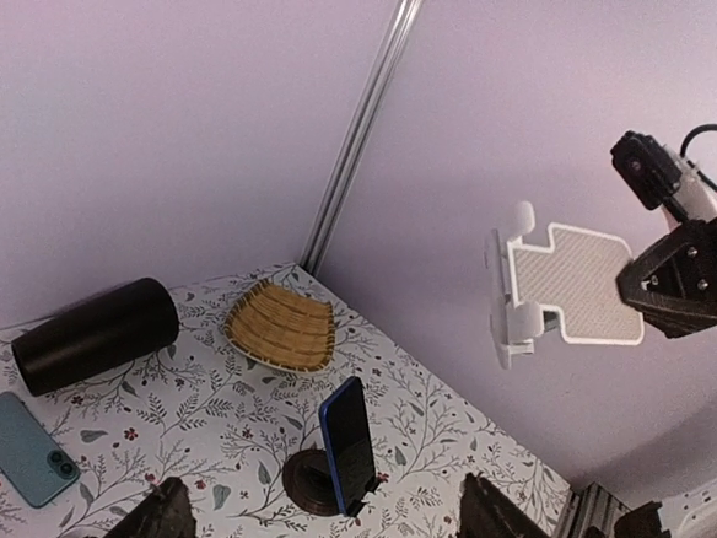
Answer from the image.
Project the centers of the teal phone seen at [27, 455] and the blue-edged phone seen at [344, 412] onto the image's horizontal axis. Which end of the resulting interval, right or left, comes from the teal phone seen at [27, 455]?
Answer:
Left
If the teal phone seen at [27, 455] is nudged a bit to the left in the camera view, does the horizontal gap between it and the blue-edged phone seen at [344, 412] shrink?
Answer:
No
